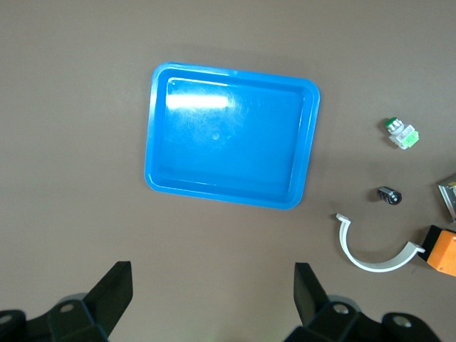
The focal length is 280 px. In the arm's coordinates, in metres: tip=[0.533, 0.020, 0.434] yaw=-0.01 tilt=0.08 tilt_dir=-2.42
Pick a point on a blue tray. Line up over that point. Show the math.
Blue tray: at (230, 132)
Spot straight below the gripper: (237, 174)
Gap right in the image: about -0.014 m
Gap up in the image: about 0.090 m
Image right, in the arm's axes = (cos(yaw), sin(yaw)) = (cos(-0.01), sin(-0.01)) = (1.000, -0.010)
Image up, in the arm's axes = (-sin(yaw), cos(yaw)) = (0.010, 1.000)
Move = gap right * image right + gap up * image up = -0.014 * (1.000, -0.010) + 0.090 * (0.010, 1.000) = (-0.013, 0.090) m
New position = tip + move = (0.533, 0.020) + (-0.013, 0.090) = (0.520, 0.110) m
Distance to move = sqrt((-0.013)^2 + 0.090^2) = 0.091 m
Lined up to begin with (within 0.02 m)? 0.091 >= 0.02, so no
